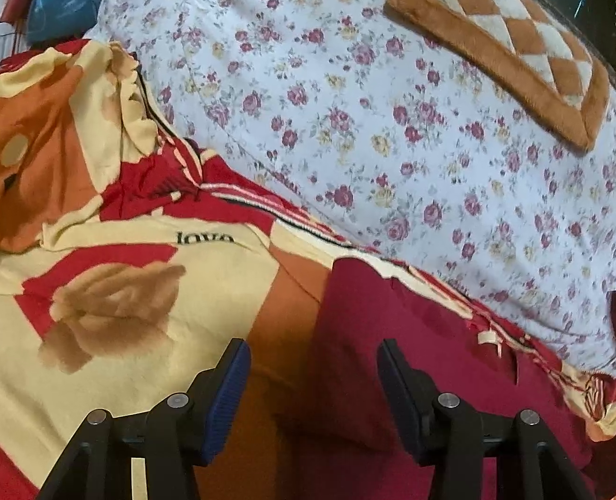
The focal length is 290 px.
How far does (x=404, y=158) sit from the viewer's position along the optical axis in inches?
12.81

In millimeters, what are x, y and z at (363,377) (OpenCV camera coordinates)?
(33, 75, 157)

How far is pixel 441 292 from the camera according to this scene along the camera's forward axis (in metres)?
0.33

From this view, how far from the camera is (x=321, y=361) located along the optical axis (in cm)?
16.5

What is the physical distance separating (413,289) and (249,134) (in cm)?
26.9

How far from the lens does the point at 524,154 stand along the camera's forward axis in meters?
0.33

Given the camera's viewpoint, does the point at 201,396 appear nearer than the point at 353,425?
Yes

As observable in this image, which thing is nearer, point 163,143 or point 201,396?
point 201,396

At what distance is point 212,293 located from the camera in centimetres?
19.8

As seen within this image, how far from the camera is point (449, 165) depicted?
32.7 cm

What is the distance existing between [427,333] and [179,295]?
199mm

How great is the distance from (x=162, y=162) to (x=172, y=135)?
0.06 m

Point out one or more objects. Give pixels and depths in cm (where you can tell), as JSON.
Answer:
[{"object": "flowered sheet", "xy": [409, 142], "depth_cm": 32.5}, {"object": "maroon cloth", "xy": [414, 358]}, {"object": "blanket", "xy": [125, 293], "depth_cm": 17.0}]

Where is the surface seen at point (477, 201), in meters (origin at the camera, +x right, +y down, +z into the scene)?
(0.219, -0.066, 0.326)

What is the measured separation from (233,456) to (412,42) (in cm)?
47.1

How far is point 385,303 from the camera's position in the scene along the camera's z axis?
21.0 cm

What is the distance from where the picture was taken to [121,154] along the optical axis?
10.83 inches

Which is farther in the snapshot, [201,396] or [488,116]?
[488,116]
